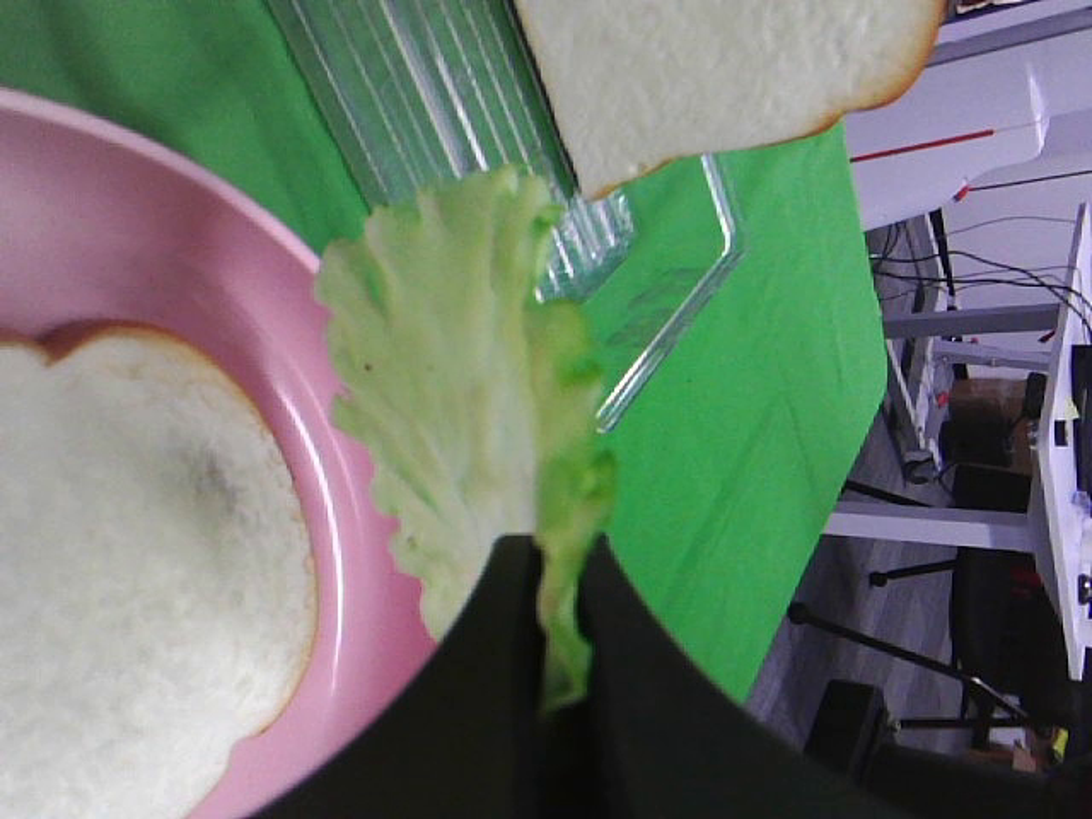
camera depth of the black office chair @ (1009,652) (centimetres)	210.4
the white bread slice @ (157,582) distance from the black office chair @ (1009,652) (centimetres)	239.0
